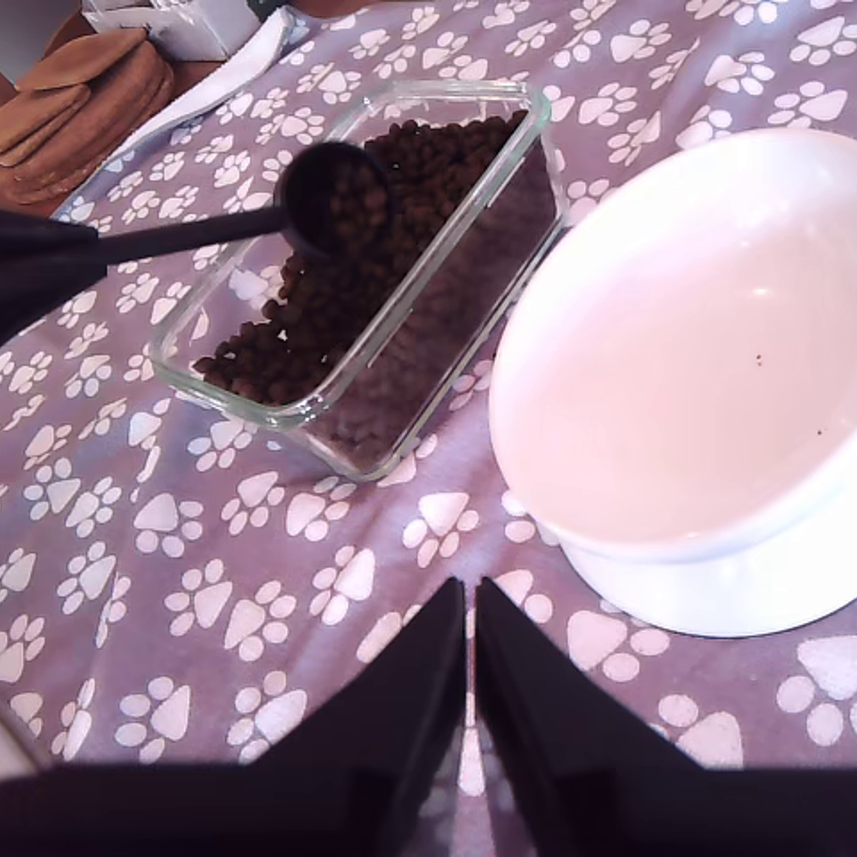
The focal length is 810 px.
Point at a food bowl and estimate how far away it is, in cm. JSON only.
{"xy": [713, 361], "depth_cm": 24.8}
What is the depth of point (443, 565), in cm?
29.5
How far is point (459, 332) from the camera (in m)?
0.335
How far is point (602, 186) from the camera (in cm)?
38.3
